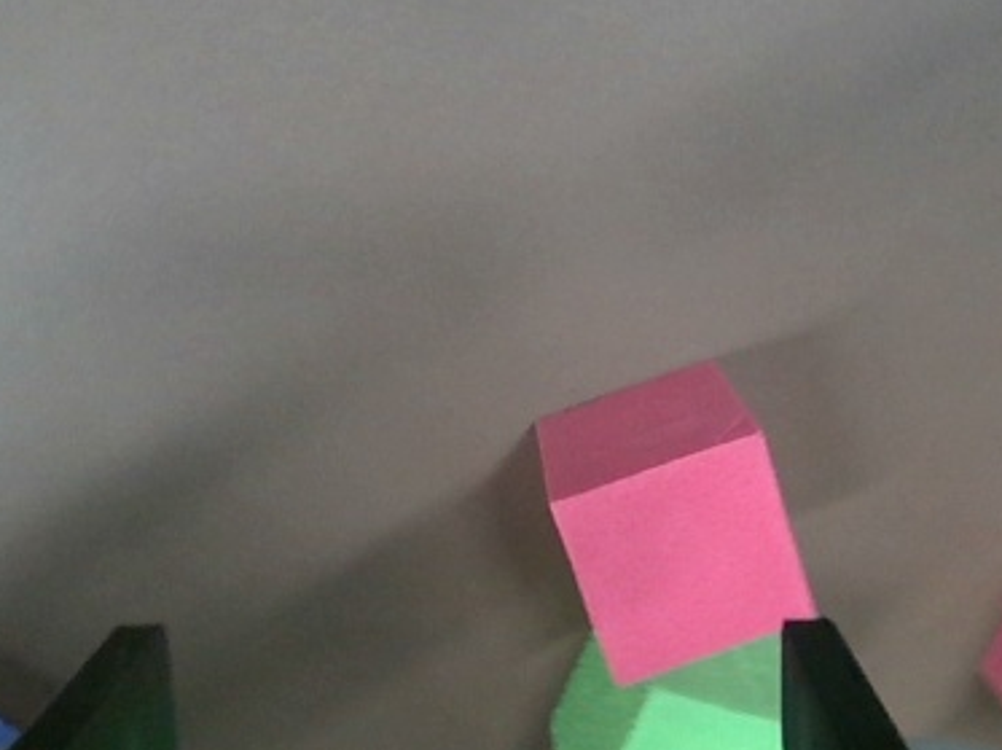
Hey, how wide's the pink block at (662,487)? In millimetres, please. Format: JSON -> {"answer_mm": 58}
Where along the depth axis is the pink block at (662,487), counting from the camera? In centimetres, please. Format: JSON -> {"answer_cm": 27.4}
